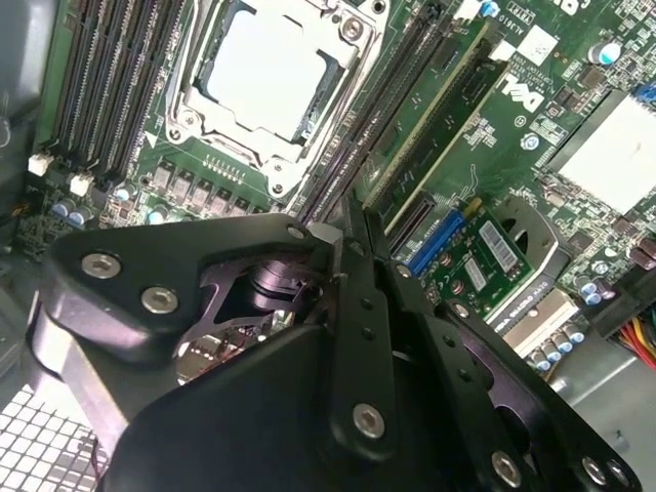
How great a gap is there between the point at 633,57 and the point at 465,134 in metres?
0.074

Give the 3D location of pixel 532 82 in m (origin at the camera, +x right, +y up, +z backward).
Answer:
(0.092, 0.071, -0.179)

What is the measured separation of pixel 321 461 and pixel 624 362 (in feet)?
0.768

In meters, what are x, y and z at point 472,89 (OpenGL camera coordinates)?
(0.060, 0.063, -0.165)

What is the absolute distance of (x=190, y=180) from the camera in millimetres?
208

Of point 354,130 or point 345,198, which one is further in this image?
point 354,130

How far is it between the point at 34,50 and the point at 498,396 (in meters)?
0.227

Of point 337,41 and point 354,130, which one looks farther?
point 354,130

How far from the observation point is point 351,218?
0.504 feet

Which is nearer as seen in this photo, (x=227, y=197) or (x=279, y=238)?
(x=279, y=238)

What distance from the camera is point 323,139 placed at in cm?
19.4

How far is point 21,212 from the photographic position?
21.6 cm

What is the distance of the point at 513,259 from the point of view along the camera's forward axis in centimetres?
15.6

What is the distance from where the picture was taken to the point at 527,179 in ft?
0.661

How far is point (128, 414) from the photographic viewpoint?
0.062 m

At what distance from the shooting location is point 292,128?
0.188 meters

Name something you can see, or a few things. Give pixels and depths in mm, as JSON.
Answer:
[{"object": "processor socket", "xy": [269, 76], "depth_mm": 176}, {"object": "green ram stick", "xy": [437, 118], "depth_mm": 185}]

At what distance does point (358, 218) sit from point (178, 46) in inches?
4.35
